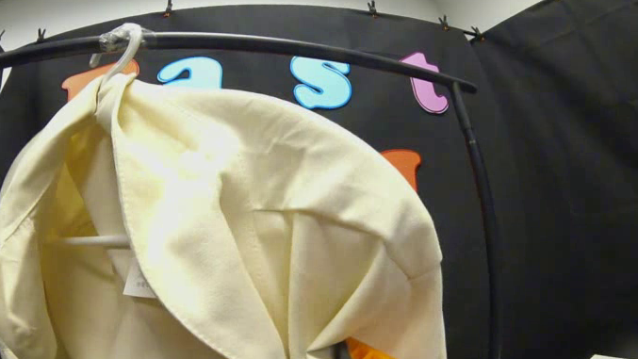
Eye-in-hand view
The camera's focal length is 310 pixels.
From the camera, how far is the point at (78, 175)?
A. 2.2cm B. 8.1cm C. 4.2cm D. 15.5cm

D. 15.5cm

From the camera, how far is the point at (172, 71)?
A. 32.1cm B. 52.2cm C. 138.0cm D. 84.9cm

D. 84.9cm

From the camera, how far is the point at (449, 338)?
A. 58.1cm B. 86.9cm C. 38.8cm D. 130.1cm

B. 86.9cm

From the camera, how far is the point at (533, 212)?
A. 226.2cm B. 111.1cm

B. 111.1cm

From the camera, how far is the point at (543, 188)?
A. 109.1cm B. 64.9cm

A. 109.1cm

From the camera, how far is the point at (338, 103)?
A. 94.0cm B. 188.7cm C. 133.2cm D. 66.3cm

A. 94.0cm

